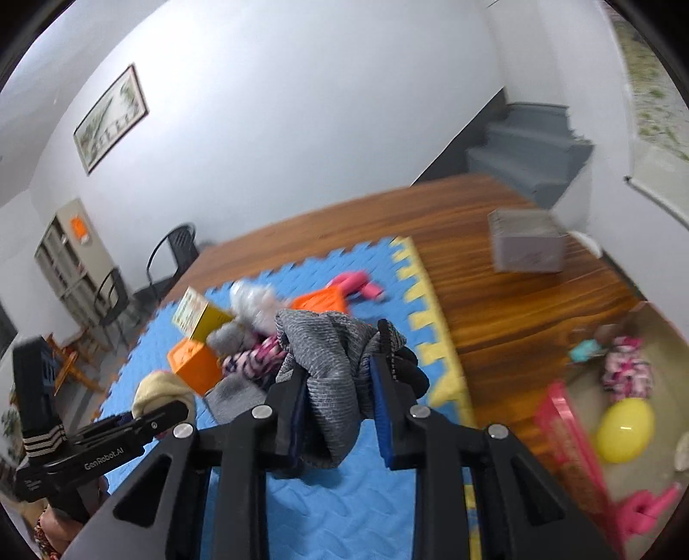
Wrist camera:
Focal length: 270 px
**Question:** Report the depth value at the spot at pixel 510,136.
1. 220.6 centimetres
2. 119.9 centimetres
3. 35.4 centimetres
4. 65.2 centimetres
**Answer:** 2

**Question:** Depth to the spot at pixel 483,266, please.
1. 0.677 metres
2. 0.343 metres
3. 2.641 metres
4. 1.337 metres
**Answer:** 2

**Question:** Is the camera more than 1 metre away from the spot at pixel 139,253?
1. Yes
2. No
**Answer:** 1

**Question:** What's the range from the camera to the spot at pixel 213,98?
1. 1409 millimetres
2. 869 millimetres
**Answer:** 1

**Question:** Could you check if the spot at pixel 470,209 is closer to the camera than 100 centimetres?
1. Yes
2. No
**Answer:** 1

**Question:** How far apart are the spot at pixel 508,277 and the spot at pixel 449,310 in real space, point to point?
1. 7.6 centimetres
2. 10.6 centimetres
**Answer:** 2

